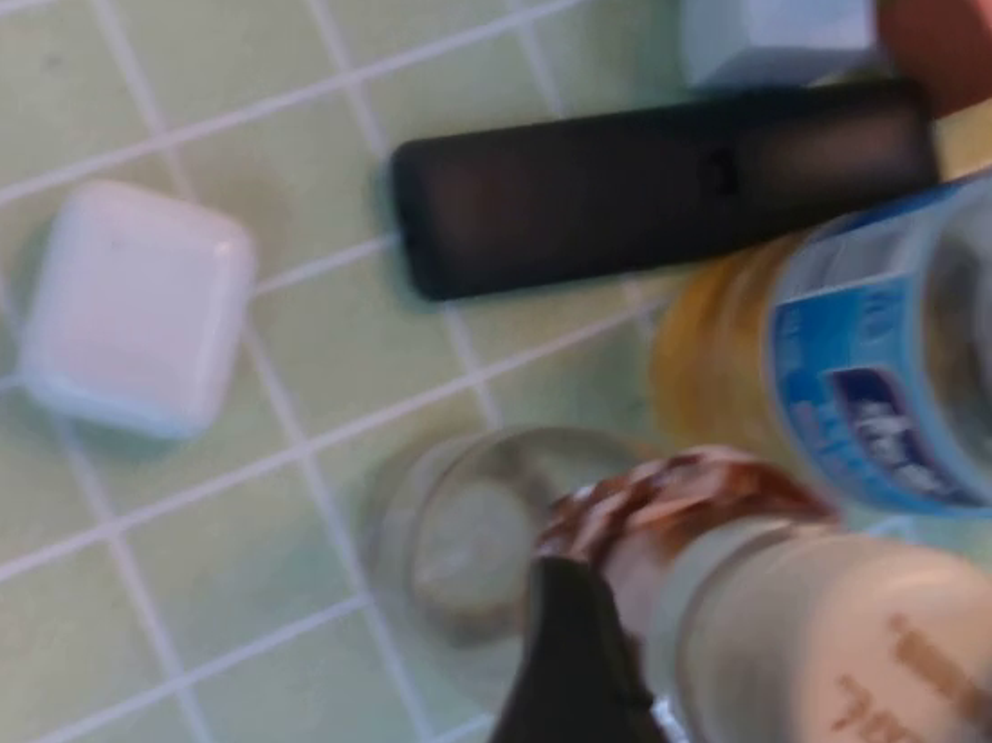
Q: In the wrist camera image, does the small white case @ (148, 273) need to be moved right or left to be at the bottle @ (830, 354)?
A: right
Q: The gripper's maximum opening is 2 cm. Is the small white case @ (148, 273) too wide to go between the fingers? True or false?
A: True.
